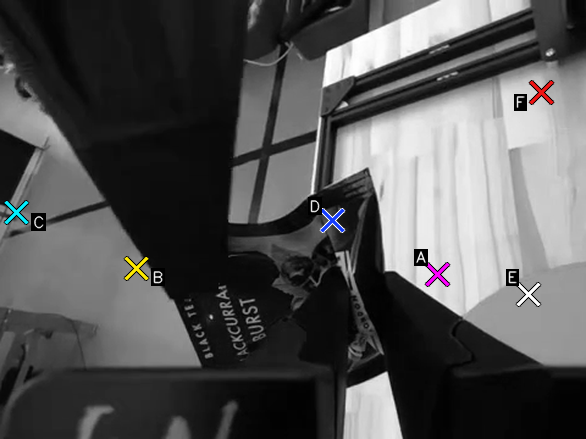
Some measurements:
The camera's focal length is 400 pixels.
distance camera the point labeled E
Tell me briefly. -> 37.1 cm, roughly.
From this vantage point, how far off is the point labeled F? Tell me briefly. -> It's roughly 44.4 cm from the lens.
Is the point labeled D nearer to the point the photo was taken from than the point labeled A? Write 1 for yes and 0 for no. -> 1
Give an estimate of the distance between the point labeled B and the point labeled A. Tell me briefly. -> ~235.5 cm
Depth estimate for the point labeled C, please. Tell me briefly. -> Maybe 424.7 cm.
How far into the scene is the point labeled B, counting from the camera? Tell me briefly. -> Somewhere near 250.0 cm.
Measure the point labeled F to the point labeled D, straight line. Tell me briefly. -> It comes to 47.2 cm.
